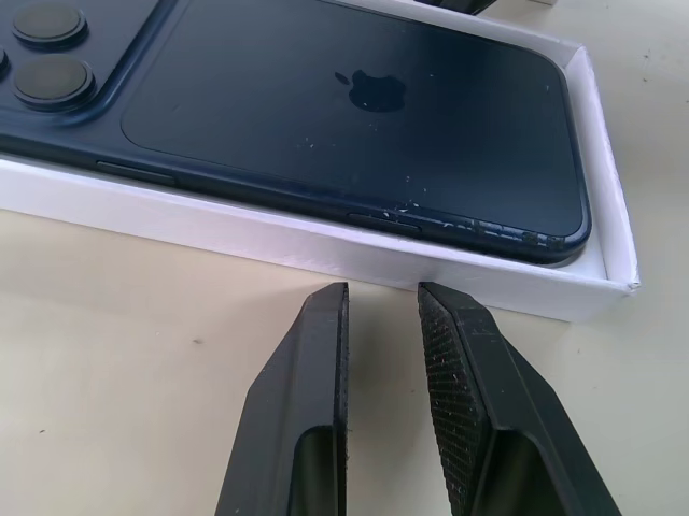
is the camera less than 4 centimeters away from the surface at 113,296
no
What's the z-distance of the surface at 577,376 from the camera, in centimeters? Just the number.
11.0
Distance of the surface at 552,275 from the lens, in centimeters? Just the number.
9.5
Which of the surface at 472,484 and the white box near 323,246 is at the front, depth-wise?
surface at 472,484
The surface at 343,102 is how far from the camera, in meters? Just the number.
0.109
